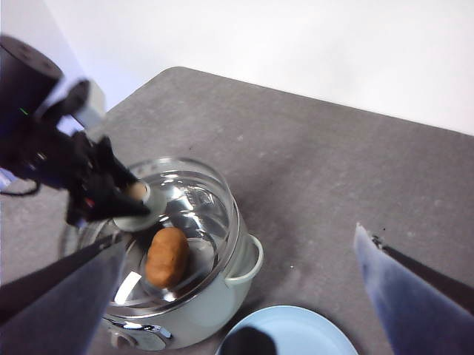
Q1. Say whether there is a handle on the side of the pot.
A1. Yes, there is.

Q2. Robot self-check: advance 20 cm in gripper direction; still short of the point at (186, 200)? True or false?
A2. True

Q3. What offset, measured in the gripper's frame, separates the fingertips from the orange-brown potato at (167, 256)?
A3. Left by 10.7 cm, down by 20.6 cm, forward by 28.8 cm

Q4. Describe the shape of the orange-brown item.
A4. It is a rounded, elongated oval.

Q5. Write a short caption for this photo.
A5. Robot gripper reaching over a metal pot

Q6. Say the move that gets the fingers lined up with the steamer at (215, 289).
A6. Left by 3.3 cm, down by 21.1 cm

